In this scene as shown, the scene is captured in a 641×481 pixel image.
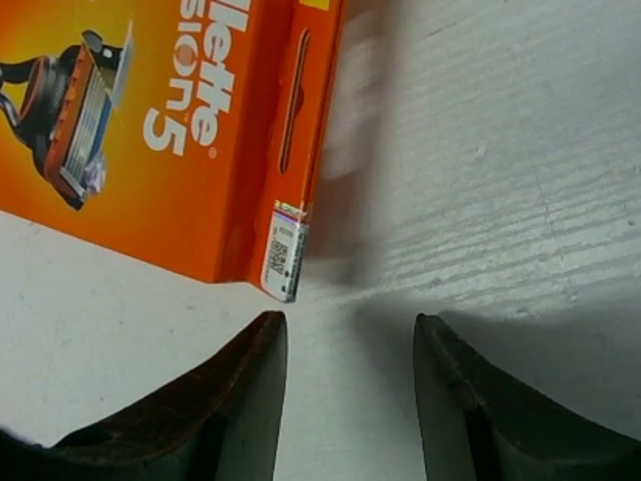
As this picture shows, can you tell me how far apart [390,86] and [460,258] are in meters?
0.048

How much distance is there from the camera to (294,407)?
0.574 feet

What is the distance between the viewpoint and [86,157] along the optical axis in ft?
0.618

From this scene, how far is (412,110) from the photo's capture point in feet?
0.506

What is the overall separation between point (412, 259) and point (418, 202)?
15 mm

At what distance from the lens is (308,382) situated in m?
0.172

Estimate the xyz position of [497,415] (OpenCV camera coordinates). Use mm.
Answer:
(24, 24, 81)

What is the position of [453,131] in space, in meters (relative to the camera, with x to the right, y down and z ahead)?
(0.033, -0.027, 0.148)

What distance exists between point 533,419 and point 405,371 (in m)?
0.077

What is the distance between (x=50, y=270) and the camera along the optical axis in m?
0.240

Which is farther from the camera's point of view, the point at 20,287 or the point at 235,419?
the point at 20,287

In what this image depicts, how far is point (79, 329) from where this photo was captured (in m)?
0.229

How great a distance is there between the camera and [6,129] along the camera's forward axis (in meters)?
0.212

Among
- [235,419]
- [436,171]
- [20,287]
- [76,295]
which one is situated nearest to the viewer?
[235,419]

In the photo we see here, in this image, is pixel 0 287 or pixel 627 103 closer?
pixel 627 103

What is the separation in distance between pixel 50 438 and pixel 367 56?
18.9 centimetres

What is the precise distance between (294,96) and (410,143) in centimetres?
3.1

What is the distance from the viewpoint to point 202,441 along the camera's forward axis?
7.6cm

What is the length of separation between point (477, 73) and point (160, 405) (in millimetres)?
104

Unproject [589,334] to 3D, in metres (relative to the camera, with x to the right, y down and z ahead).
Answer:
(0.059, 0.021, 0.131)

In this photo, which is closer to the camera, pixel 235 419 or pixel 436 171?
pixel 235 419

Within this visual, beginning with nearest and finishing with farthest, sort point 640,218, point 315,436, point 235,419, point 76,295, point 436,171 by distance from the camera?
1. point 235,419
2. point 640,218
3. point 436,171
4. point 315,436
5. point 76,295

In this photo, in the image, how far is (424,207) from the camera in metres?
0.152
